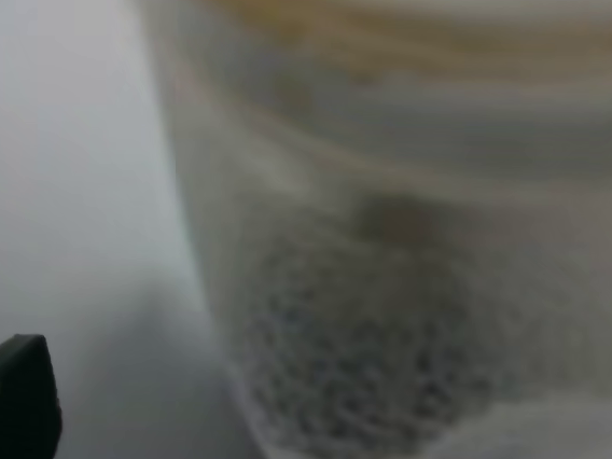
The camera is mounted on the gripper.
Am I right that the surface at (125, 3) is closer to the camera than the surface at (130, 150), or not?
no
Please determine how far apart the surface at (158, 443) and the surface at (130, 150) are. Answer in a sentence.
I get 6.4cm.
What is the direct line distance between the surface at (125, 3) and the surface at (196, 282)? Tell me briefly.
About 8.2cm apart.
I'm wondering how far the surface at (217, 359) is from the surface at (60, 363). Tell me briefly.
~2.9cm
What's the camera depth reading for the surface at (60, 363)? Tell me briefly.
Maybe 12.4cm.
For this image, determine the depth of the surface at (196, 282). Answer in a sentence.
The camera is 13.4cm from the surface at (196, 282).
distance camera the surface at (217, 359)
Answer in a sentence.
It's 12.7cm away.
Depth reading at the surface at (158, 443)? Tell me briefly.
Roughly 11.8cm from the viewpoint.
